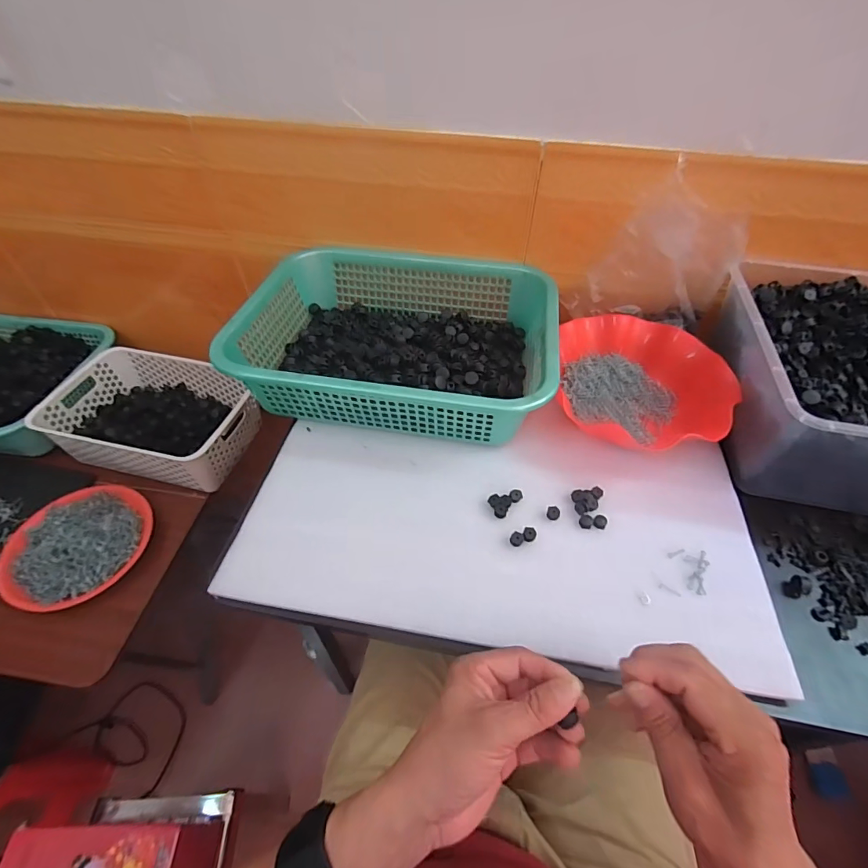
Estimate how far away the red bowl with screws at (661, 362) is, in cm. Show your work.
Endpoints: (557, 393), (741, 393)
Actual size ≈ 23.2 cm
Size in the image = 741 - 557 = 184 px
Focal length ≈ 440 px
Depth = focal length · actual size / size in the image = 440 · 23.2 / 184 = 55.5 cm
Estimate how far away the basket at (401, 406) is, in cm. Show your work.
Endpoints: (210, 343), (558, 380)
Actual size ≈ 45.7 cm
Size in the image = √((558 - 210)² + (380 - 343)²) = 350 px
Depth = focal length · actual size / size in the image = 440 · 45.7 / 350 = 57.5 cm
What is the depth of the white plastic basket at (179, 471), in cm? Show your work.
Endpoints: (51, 392), (252, 440)
Actual size ≈ 35.9 cm
Size in the image = √((252 - 51)² + (440 - 392)²) = 207 px
Depth = focal length · actual size / size in the image = 440 · 35.9 / 207 = 76.3 cm
